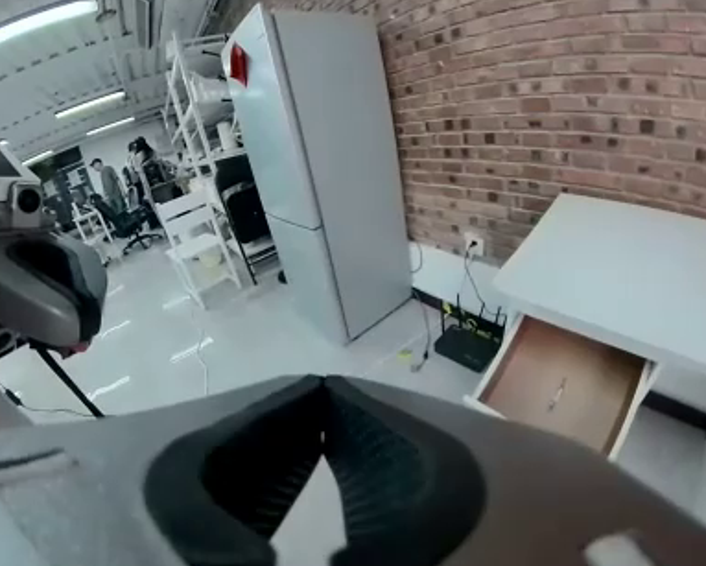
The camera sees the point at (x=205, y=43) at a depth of 4.9 feet.
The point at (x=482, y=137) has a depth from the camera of 3.2 feet.
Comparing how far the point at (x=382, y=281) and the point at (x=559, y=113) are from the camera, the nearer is the point at (x=559, y=113).
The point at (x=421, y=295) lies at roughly 5.5 feet from the camera.
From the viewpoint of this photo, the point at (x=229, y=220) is 6.5 feet away.
